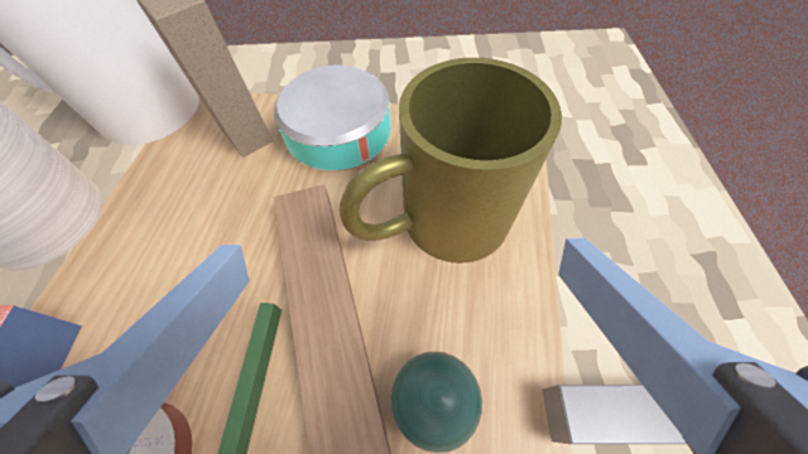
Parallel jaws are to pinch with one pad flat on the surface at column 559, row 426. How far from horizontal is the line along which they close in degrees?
0 degrees
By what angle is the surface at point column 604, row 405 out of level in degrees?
0 degrees
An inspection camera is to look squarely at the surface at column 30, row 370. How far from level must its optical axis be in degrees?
0 degrees
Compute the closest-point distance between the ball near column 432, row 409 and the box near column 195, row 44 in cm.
20.0 centimeters
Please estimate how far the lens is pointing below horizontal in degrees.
60 degrees
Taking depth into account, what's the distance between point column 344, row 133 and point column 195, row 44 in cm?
9.6 centimeters
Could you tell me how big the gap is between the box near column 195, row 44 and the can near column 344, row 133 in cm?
1.0 centimeters
